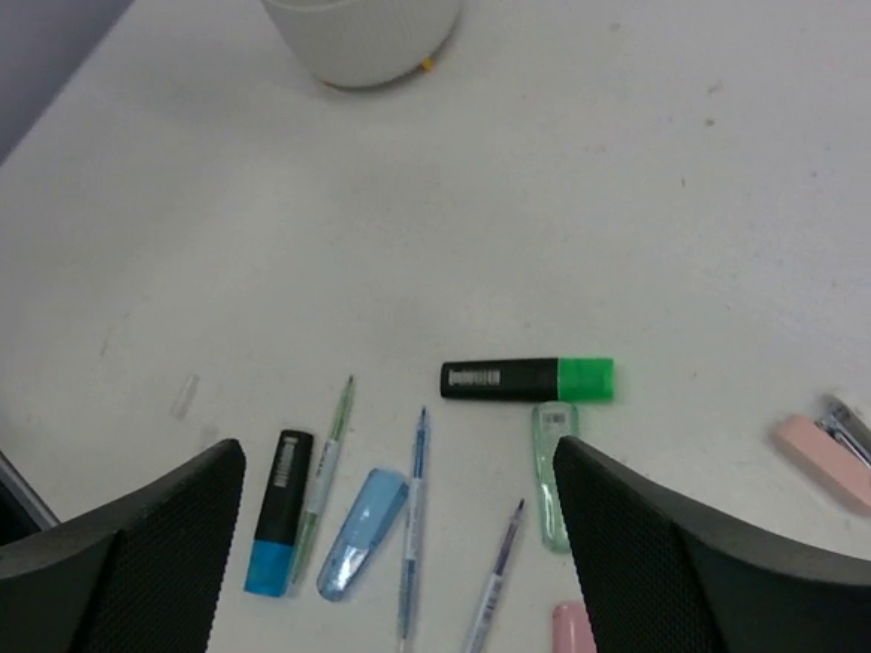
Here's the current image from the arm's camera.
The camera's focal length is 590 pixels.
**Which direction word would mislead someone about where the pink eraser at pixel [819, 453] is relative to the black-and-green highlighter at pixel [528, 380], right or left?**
left

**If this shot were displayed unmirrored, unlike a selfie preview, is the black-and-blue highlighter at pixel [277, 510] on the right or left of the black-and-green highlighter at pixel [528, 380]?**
left

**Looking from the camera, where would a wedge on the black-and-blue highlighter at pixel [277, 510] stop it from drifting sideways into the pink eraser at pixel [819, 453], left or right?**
right

